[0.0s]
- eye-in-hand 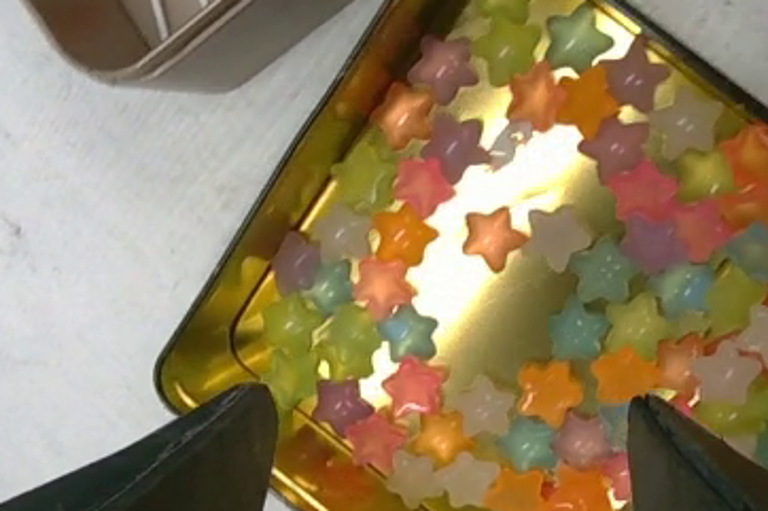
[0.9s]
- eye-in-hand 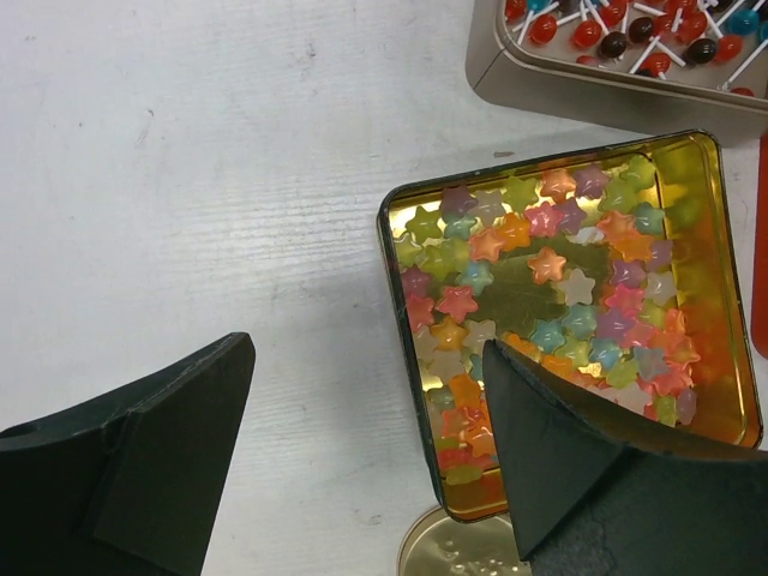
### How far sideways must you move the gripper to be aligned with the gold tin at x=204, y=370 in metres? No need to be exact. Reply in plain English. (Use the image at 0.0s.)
It comes to 0.08 m to the left.

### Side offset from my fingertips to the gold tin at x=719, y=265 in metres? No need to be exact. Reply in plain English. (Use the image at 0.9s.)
Looks like 0.18 m to the right.

